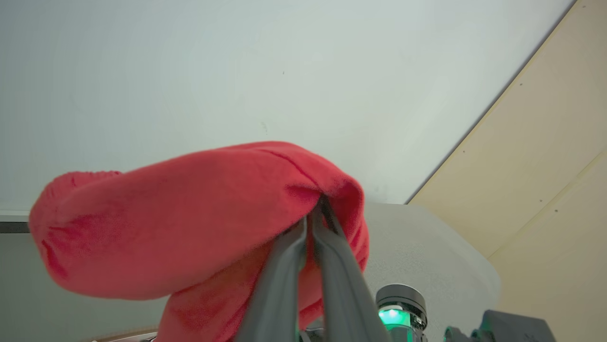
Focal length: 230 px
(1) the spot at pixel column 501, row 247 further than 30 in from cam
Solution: Yes.
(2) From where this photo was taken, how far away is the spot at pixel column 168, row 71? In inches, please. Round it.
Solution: 19 in.
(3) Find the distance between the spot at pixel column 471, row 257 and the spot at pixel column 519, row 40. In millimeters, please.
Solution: 1079 mm.
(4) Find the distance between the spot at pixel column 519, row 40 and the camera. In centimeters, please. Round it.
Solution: 107 cm.
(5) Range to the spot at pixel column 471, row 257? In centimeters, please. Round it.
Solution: 89 cm.
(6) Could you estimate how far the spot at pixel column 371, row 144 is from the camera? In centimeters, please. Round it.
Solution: 102 cm.
